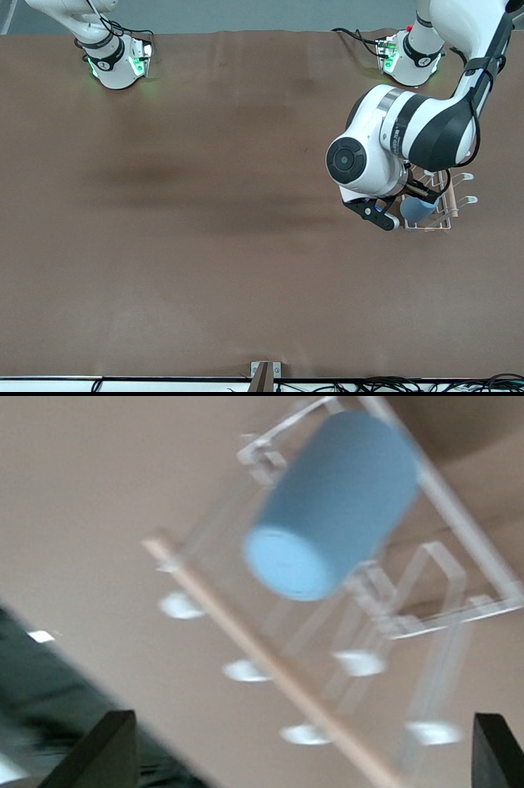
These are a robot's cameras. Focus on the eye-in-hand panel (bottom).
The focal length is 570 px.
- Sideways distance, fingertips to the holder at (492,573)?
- right: 5.3 inches
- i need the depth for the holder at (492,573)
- 18.3 inches
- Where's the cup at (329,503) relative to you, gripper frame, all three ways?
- right: 0.2 inches, up: 2.5 inches, forward: 5.6 inches
